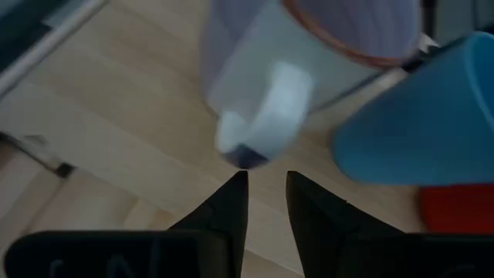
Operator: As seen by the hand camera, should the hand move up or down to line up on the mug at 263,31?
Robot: Up.
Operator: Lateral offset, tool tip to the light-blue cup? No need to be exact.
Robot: Right: 0.08 m.
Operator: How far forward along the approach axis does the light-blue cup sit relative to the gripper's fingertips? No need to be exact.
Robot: 0.03 m.
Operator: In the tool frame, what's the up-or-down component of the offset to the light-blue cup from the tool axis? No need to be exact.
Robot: Up: 0.01 m.
